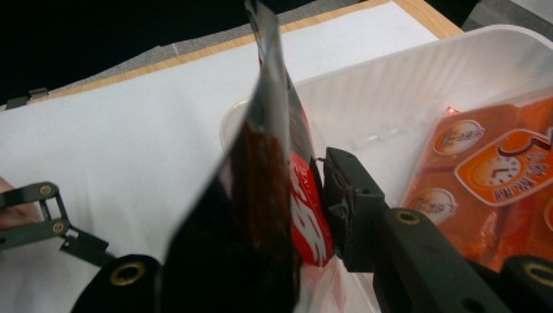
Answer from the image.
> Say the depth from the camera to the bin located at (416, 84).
The bin located at (416, 84) sits about 22.8 centimeters away.
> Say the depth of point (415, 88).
Point (415, 88) sits about 23.2 centimeters away.
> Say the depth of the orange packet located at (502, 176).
The orange packet located at (502, 176) sits about 16.6 centimeters away.
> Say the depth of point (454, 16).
Point (454, 16) sits about 112.7 centimeters away.
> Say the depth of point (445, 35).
Point (445, 35) sits about 37.2 centimeters away.
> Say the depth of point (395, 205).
Point (395, 205) sits about 23.1 centimeters away.
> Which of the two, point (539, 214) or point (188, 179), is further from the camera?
It would be point (188, 179).
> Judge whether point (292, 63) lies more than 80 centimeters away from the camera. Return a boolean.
False
